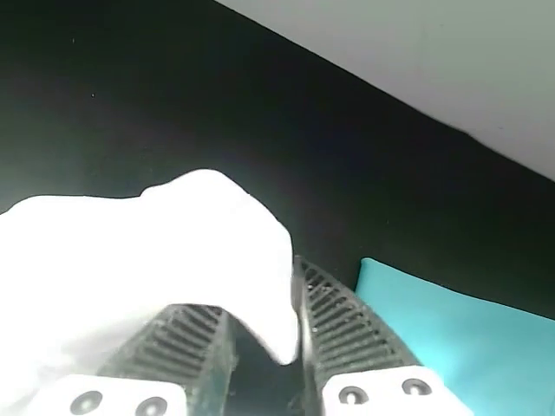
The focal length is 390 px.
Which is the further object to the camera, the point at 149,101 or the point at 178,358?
the point at 149,101

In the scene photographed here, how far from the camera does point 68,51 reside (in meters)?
0.290

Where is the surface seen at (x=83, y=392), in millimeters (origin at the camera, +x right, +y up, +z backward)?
(-36, -36, -75)

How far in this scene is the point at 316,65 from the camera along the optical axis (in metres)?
0.329

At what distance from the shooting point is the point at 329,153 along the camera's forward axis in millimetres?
309

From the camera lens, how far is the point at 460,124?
333 mm

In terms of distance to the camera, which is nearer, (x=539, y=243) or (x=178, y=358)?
(x=178, y=358)

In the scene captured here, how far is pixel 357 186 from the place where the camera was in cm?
30.6

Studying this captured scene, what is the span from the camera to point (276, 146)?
30.2 cm

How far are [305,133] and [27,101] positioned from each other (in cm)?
20.0

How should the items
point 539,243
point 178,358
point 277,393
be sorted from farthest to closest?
point 539,243 > point 277,393 > point 178,358

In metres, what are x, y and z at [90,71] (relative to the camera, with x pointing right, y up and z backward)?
(-0.134, 0.096, -0.289)

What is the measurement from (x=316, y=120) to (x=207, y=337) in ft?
0.803

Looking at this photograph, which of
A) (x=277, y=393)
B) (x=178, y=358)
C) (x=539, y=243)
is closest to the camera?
(x=178, y=358)

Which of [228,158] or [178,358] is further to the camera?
[228,158]

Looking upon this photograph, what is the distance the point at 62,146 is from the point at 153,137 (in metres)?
0.060

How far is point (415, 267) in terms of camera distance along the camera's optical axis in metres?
0.298

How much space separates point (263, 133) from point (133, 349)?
0.755 ft

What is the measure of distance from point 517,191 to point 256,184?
0.223 meters

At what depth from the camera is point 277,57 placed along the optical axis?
0.323 m

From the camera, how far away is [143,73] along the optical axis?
0.974ft

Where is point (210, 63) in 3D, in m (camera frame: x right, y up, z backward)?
(-0.050, 0.109, -0.310)

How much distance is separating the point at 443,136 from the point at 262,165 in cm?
16.0
